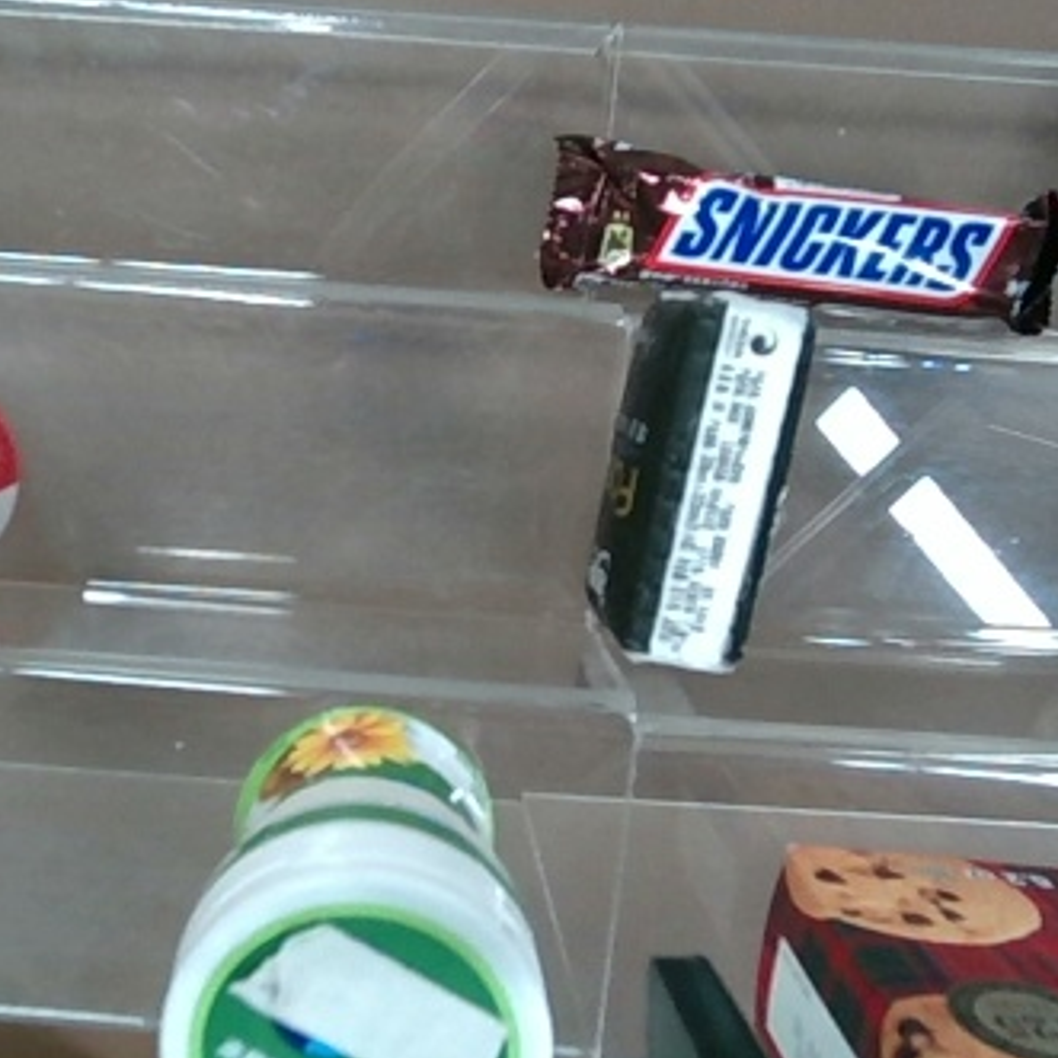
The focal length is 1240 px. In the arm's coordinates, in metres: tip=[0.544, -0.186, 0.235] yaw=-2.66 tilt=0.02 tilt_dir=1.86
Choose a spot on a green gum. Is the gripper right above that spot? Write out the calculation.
Green gum: at (359, 1011)
Spot straight below the gripper: (298, 932)
Offset right in the picture ~ 0.008 m
Offset up in the picture ~ -0.011 m
Picture right, in the arm's axes = (cos(yaw), sin(yaw)) = (cos(-2.66), sin(-2.66)) = (-0.886, -0.463)
Picture up, in the arm's axes = (-sin(yaw), cos(yaw)) = (0.463, -0.886)
Move = offset right * picture right + offset up * picture up = 0.008 * (-0.886, -0.463) + (-0.011) * (0.463, -0.886) = (-0.012, 0.006) m
Goal = tip + move = (0.544, -0.186) + (-0.012, 0.006) = (0.532, -0.180) m
Distance to move = sqrt((-0.012)**2 + 0.006**2) = 0.013 m
Lined up (within 0.02 m)? 0.013 < 0.02, so yes
